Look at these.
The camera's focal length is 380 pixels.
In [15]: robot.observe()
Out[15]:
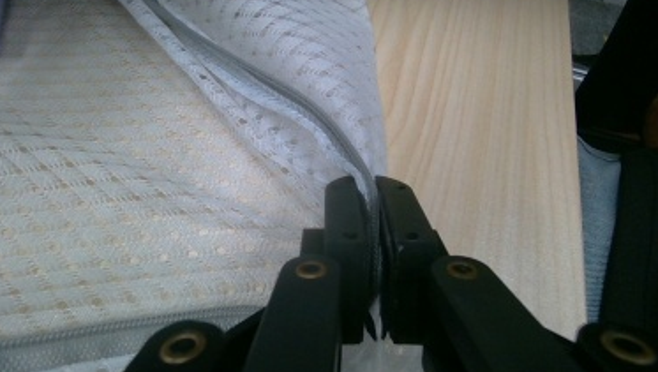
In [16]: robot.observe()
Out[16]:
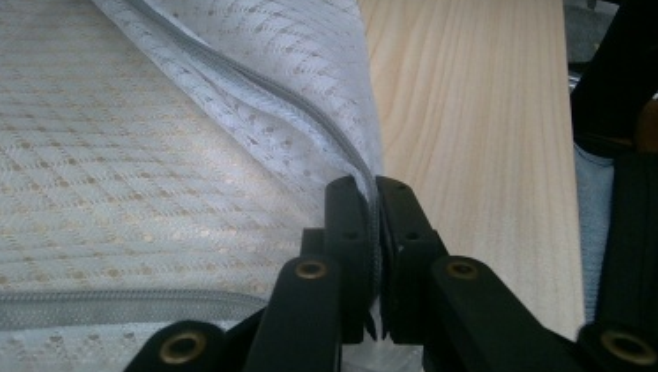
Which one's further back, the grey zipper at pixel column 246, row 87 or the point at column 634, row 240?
point at column 634, row 240

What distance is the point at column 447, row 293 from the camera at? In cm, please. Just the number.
6.3

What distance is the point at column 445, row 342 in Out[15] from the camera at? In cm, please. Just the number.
6.5

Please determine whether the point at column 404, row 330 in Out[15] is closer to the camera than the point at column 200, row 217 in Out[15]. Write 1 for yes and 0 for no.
1

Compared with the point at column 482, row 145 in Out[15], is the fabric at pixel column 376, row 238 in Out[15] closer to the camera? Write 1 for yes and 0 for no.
1

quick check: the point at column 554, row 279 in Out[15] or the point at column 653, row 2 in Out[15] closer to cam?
point at column 554, row 279 in Out[15]

